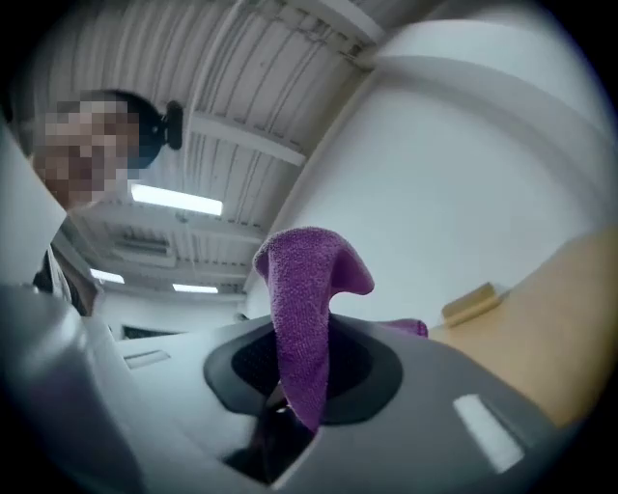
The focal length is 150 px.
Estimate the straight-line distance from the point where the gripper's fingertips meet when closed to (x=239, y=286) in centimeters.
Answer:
470.0

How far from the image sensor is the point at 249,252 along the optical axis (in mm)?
3284

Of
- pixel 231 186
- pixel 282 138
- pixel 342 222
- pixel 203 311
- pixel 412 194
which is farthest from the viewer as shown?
pixel 203 311

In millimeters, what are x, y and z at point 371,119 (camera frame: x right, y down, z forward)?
(526, -1013, 942)

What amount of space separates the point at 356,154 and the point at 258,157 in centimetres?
124.4

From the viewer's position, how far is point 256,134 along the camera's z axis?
1238mm

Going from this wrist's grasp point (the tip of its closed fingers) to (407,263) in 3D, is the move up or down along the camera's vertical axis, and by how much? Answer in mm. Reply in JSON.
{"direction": "down", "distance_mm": 68}

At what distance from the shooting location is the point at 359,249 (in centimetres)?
100.3

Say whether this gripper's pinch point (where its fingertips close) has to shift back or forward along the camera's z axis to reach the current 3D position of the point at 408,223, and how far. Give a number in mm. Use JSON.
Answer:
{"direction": "forward", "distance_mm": 608}

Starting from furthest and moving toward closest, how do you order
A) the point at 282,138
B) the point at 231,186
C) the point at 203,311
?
the point at 203,311, the point at 231,186, the point at 282,138

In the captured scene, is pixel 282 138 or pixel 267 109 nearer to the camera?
pixel 267 109

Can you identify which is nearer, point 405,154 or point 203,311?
point 405,154

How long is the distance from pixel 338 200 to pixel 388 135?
63.5 cm

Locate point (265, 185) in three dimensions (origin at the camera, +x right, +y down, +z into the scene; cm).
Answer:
(-61.9, -82.3, 202.7)

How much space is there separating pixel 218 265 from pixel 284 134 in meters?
3.284

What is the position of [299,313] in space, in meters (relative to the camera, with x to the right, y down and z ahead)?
(-0.004, 0.036, 0.069)

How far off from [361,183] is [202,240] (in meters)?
3.032

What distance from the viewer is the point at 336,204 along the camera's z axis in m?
1.237

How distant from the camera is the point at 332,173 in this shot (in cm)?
130.7

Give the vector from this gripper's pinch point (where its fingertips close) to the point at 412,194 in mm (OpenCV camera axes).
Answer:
(596, -319, 590)

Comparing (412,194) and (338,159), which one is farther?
(338,159)

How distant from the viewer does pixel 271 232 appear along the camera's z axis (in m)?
2.301

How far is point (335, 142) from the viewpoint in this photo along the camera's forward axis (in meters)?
1.308

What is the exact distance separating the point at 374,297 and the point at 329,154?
1.367 metres

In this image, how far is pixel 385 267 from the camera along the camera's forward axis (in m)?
0.817

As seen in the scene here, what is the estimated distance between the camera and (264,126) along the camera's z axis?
4.503 ft

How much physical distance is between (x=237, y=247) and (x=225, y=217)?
92.0cm
